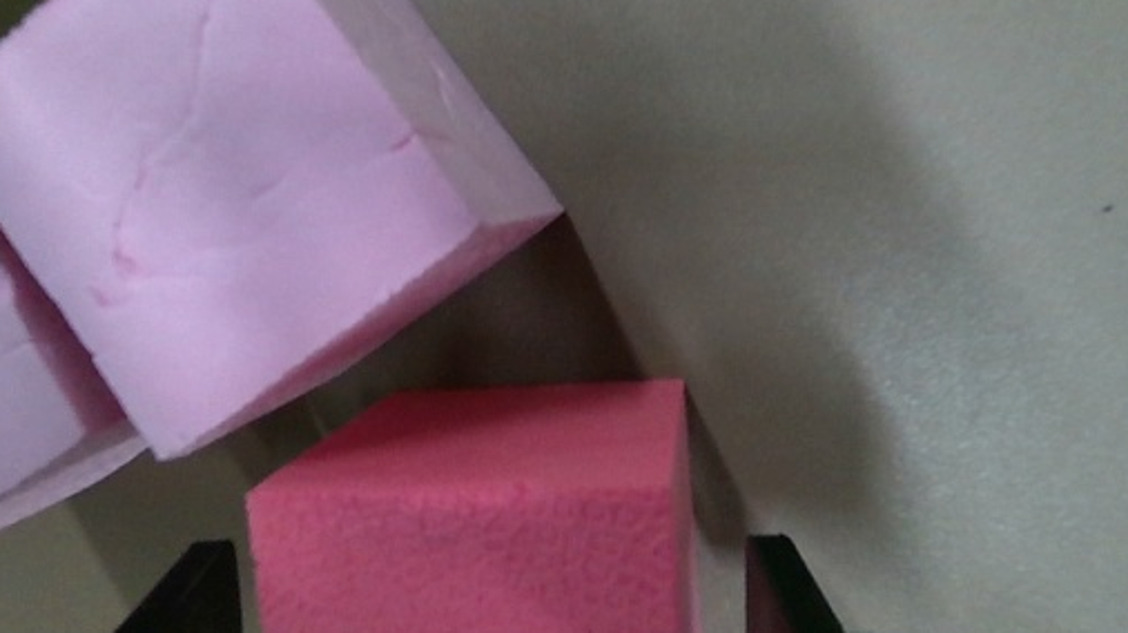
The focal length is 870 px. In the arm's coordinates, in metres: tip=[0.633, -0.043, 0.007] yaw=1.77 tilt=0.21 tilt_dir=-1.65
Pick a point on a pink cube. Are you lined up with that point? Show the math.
Pink cube: pixel (473, 562)
Going straight down, the gripper lands at: (494, 551)
Gap right in the image ≈ 0.010 m (as if seen from straight overhead; perspective puts the point's pixel left of the landing spot)
Gap up in the image ≈ 0.019 m
Image right, in the arm's axes = (cos(yaw), sin(yaw)) = (cos(1.77), sin(1.77)) = (-0.198, 0.980)
Image up, in the arm's axes = (-sin(yaw), cos(yaw)) = (-0.980, -0.198)
Move = gap right * image right + gap up * image up = 0.010 * (-0.198, 0.980) + 0.019 * (-0.980, -0.198) = (-0.021, 0.006) m
New position = tip + move = (0.633, -0.043) + (-0.021, 0.006) = (0.612, -0.037) m
Length of the move = sqrt((-0.021)^2 + 0.006^2) = 0.022 m
Lined up (within 0.02 m)? 0.022 >= 0.02, so no
